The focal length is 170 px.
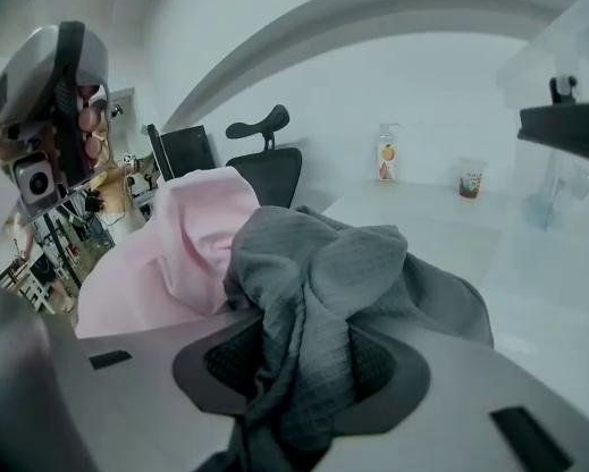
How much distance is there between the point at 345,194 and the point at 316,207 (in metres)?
0.377

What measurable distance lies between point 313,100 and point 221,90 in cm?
76.4

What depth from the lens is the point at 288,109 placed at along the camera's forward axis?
0.742 metres

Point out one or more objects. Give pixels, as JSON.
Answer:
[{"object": "pink garment", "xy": [190, 238]}, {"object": "grey garment", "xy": [330, 281]}]

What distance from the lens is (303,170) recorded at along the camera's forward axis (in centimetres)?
89.4

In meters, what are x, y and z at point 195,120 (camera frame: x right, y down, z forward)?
(-0.933, -1.052, 1.282)

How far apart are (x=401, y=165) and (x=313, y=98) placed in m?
0.490

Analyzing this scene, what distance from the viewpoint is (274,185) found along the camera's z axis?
0.708 meters

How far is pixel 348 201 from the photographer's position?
549mm

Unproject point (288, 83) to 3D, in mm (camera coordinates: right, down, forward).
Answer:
(-38, -741, 658)

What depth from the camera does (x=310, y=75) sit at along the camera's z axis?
1.909 ft

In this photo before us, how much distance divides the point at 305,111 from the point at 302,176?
0.340 meters

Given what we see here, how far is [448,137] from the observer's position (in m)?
0.414

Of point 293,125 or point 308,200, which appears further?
point 308,200

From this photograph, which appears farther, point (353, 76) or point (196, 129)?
point (196, 129)

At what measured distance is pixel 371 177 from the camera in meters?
0.684

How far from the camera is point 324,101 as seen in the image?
622 mm

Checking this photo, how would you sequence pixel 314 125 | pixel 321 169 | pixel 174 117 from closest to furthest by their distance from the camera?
pixel 314 125
pixel 321 169
pixel 174 117
